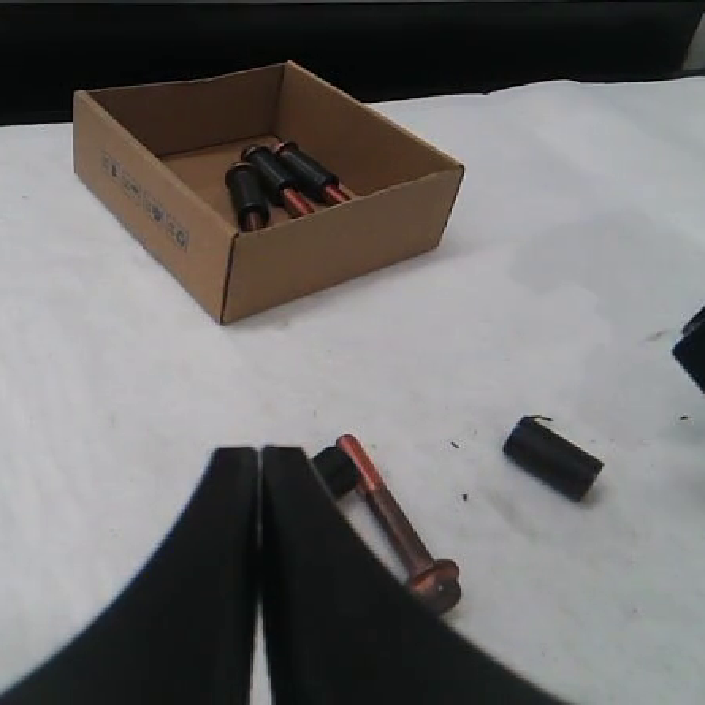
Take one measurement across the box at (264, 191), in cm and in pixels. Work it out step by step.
Physical size ≈ 17.6 cm
Edge pixels: (113, 213), (460, 163)
Apparent size = √((460 - 113)² + (213 - 163)²) = 351 px
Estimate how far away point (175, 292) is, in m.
0.360
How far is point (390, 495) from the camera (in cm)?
27.6
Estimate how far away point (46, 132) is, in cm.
46.2
